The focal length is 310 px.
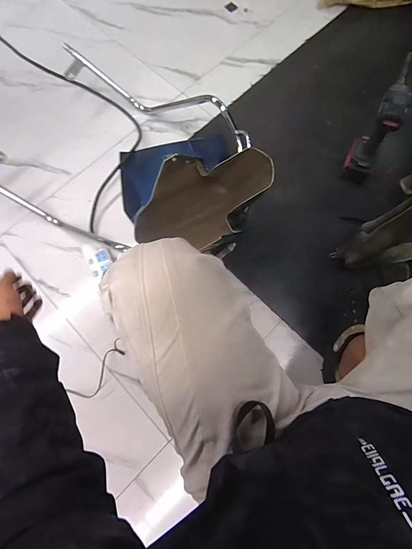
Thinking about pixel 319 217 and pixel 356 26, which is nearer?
pixel 319 217

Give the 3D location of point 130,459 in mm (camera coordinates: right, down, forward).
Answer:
(-185, 453, 772)

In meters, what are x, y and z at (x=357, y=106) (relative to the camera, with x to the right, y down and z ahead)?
(0.502, -0.556, 0.991)

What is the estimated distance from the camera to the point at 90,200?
3.178 ft

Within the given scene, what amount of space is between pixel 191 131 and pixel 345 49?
0.577 meters

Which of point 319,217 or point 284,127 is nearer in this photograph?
point 319,217

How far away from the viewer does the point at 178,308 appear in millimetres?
374

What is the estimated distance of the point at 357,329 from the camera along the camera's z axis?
0.706 m

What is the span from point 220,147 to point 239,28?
0.578m

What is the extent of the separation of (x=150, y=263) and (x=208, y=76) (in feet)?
3.287

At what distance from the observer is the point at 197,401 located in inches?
14.91

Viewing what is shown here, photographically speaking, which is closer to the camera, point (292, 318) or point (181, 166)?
point (181, 166)

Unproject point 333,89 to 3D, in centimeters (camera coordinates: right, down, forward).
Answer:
(43.2, -62.9, 101.7)

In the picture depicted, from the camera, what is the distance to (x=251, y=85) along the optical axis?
106.1cm

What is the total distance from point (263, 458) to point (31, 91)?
1315 mm

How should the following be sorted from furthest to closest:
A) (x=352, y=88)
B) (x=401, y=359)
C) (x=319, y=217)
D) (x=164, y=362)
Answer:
(x=352, y=88) > (x=319, y=217) > (x=401, y=359) > (x=164, y=362)

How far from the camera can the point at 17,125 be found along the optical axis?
1052 millimetres

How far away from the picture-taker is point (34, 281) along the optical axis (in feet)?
2.998

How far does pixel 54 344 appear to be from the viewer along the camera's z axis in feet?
2.726

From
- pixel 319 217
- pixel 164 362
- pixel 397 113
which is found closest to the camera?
pixel 164 362

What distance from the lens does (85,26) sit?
118.5 centimetres

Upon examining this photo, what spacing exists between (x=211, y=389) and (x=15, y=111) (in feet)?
3.887

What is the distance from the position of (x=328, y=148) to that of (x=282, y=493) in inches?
42.07
